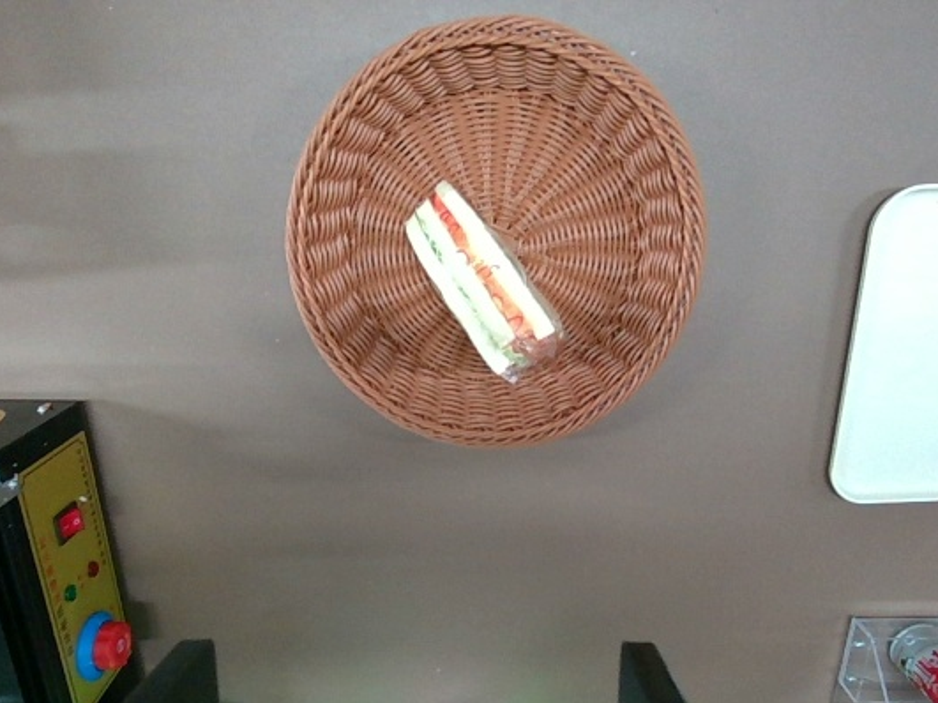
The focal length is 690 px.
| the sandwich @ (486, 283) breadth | 5 centimeters. |
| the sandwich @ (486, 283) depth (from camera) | 45 centimeters. |
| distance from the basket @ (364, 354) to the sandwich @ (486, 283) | 13 centimeters. |
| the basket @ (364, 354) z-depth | 53 centimeters. |
